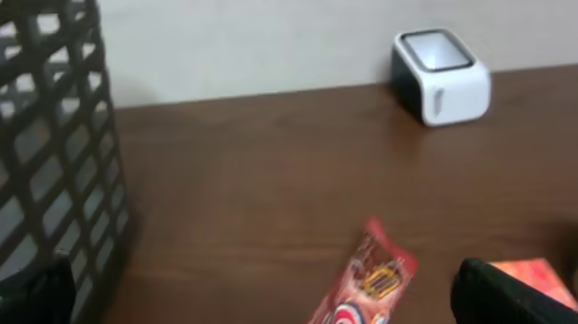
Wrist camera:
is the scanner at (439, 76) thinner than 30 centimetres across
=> Yes
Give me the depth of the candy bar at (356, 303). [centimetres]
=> 26.2 centimetres, roughly.
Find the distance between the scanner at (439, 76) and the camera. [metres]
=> The depth is 0.466 metres.
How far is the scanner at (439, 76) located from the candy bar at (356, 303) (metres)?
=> The distance is about 0.309 metres.
